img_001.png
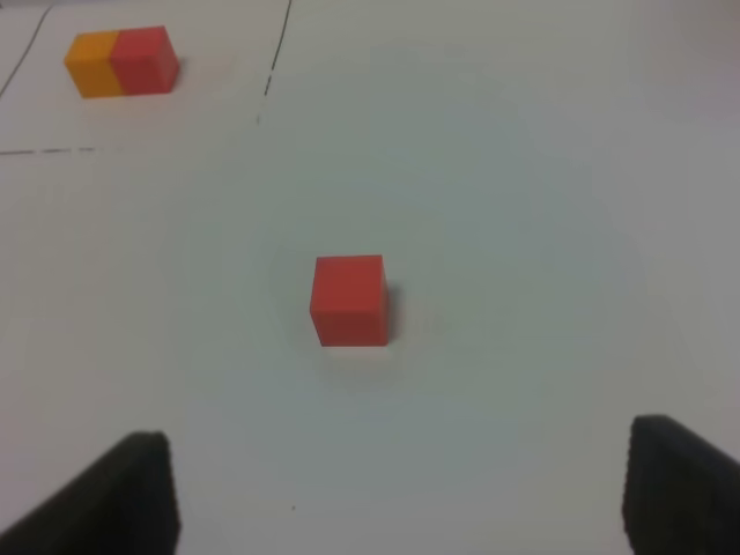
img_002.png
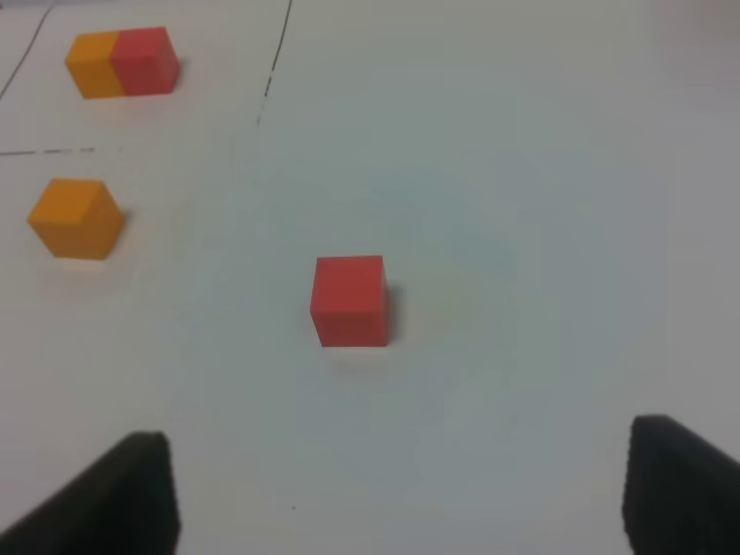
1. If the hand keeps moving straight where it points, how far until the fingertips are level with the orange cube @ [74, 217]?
350 mm.
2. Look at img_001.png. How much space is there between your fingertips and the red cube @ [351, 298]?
That's about 276 mm.
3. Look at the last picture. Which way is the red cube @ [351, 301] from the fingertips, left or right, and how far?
13 mm to the left.
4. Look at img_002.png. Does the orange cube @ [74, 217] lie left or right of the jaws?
Left, that's it.
